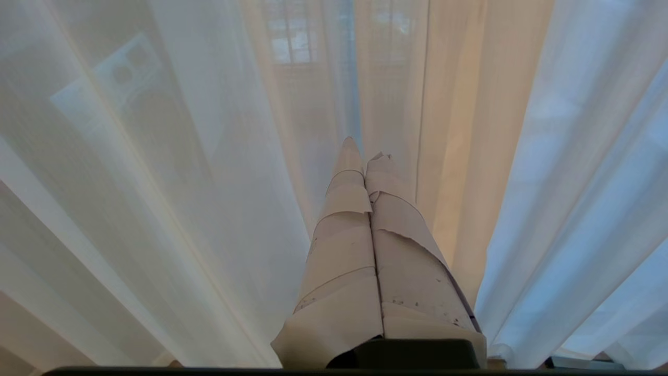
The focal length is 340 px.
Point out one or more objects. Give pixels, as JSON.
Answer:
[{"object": "sheer", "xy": [156, 182]}]

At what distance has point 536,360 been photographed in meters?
0.934
